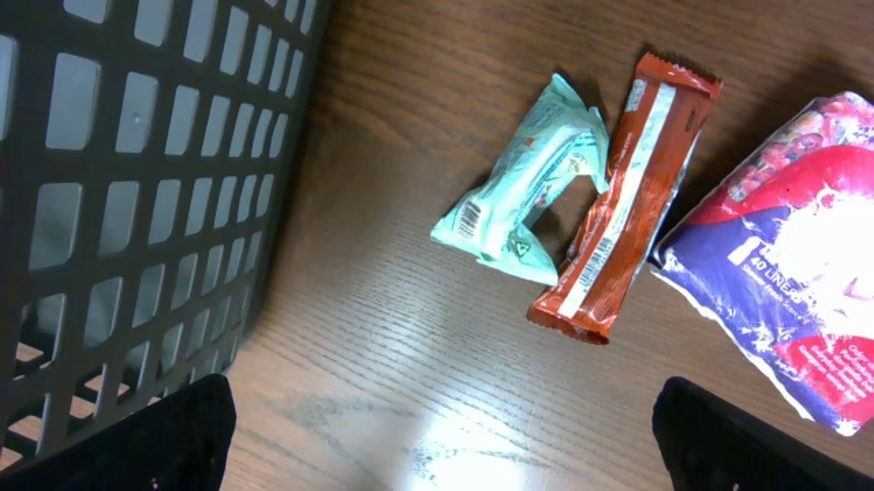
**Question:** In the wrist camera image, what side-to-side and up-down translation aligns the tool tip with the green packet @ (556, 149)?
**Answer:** right 6.3 centimeters and up 1.4 centimeters

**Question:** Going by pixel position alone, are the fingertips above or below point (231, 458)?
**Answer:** above

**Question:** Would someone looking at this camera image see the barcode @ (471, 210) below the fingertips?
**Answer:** no

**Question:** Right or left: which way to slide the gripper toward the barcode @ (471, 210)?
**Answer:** right

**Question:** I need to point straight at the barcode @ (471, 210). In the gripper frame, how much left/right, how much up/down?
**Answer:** right 1.8 centimeters and down 2.4 centimeters

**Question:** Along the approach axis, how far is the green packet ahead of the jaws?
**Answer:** about 16.7 centimeters

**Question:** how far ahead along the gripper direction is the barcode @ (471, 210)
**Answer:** about 17.2 centimeters

